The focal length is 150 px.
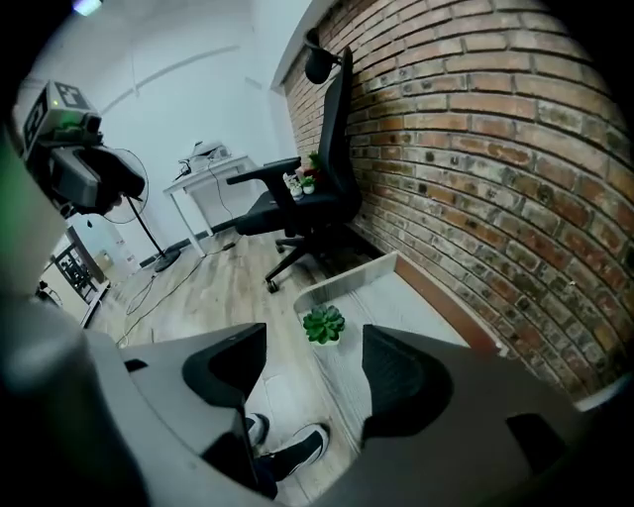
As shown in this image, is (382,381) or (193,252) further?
(193,252)

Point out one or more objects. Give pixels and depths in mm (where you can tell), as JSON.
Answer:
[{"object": "succulent", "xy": [324, 324], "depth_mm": 239}, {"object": "white desk", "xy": [213, 173], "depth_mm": 1030}, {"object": "fan stand", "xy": [150, 233]}]

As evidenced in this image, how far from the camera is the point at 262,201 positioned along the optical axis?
0.79 meters

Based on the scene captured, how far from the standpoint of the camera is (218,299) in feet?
2.89

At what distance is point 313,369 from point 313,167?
1148 millimetres

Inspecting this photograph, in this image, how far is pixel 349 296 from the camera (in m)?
0.36

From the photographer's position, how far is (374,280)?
37.9 centimetres

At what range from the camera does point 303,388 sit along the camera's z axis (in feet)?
1.49

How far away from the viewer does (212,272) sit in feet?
3.69

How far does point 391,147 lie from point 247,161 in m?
1.11

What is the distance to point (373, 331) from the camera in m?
0.08

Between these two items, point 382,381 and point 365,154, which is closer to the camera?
point 382,381

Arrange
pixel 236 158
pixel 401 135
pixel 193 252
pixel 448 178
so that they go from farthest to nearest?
pixel 193 252 → pixel 236 158 → pixel 401 135 → pixel 448 178

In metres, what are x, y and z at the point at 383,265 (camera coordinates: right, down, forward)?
(0.176, 0.034, 0.365)

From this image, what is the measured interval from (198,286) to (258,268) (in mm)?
533

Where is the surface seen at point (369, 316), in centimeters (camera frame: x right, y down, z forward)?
(11.8, 13.9, 30.5)

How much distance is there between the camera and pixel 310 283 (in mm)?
869

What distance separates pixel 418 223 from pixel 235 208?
191.2 cm
